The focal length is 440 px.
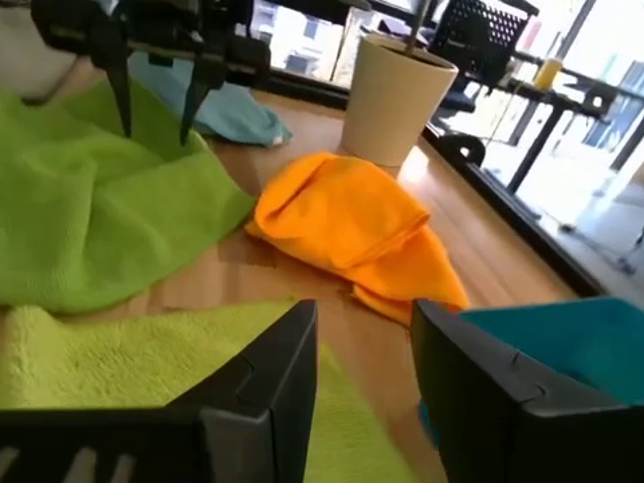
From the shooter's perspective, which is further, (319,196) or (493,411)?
(319,196)

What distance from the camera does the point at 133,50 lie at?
0.369m

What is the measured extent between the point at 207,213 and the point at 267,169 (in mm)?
138

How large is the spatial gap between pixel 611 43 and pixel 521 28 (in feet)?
8.075

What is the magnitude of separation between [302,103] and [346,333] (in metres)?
0.517

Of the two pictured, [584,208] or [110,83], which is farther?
[584,208]

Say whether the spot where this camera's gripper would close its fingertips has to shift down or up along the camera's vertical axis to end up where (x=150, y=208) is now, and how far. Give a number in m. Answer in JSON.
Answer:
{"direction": "up", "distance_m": 0.043}

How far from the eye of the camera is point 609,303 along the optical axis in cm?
31.1

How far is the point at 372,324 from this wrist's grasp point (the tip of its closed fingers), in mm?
216

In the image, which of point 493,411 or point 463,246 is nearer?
point 493,411

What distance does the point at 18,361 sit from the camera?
0.192 m

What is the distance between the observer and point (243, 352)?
0.075 metres

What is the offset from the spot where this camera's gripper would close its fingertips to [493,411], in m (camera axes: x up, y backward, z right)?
(-0.007, 0.044, 0.015)

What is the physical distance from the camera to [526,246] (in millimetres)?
526

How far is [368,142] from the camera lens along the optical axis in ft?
1.938

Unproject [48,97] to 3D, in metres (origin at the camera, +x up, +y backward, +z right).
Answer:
(0.147, -0.442, -0.278)

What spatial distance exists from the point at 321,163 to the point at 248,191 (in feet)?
0.245

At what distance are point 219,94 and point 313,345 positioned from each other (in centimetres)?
46.7

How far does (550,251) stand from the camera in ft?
1.640

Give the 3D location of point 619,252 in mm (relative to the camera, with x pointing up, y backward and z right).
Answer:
(-85, -3216, 2219)

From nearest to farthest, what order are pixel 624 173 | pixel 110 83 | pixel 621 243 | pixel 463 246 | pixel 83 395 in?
pixel 83 395, pixel 110 83, pixel 463 246, pixel 621 243, pixel 624 173

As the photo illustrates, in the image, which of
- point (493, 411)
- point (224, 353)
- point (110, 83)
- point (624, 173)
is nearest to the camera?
point (493, 411)

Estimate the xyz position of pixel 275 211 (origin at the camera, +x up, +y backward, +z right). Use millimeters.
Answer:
(26, -371, -39)

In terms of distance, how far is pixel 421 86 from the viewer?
1.720 ft

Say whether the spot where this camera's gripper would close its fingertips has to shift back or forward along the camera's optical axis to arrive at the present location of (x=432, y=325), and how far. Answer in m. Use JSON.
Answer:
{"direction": "back", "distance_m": 0.020}

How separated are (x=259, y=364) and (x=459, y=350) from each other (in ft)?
0.114

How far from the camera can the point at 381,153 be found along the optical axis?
59.3 centimetres
